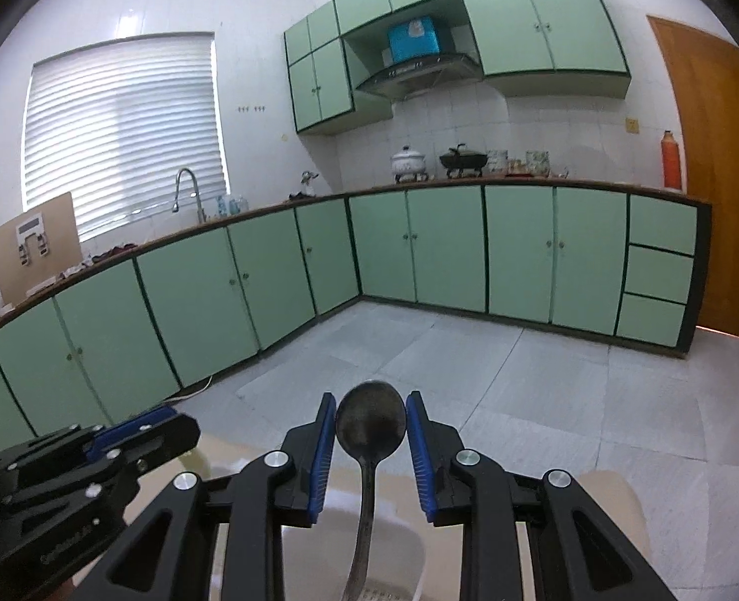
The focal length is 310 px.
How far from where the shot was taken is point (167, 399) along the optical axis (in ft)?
4.050

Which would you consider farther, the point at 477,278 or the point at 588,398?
the point at 477,278

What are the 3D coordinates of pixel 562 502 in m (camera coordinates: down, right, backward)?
(0.048, 0.047, -0.051)

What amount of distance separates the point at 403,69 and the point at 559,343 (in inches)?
69.71

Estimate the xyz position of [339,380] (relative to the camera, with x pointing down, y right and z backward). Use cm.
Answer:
(35.8, -13.4, -134.4)

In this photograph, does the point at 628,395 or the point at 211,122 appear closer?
the point at 628,395

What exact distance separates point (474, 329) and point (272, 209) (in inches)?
50.66

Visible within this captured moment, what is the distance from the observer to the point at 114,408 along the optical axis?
1.000 metres

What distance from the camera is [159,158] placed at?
4.756ft

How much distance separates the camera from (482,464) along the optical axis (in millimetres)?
71

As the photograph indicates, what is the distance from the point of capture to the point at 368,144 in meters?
2.367

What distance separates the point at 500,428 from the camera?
2.988ft

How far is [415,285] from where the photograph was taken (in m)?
1.917

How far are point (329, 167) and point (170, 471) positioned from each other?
265.8 centimetres

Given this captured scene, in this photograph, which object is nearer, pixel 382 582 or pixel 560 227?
pixel 382 582

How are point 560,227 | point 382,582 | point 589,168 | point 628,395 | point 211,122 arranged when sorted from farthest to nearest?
point 211,122, point 589,168, point 560,227, point 628,395, point 382,582

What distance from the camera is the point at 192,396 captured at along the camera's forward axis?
1332mm

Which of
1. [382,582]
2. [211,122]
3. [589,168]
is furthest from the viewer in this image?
[211,122]

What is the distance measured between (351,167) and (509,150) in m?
1.404

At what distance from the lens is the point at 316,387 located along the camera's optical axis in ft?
4.309

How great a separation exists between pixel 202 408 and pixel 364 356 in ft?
2.785

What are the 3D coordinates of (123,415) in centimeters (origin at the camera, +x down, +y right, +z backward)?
(52.3, -118.6, -103.4)

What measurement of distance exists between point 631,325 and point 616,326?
8.9 cm
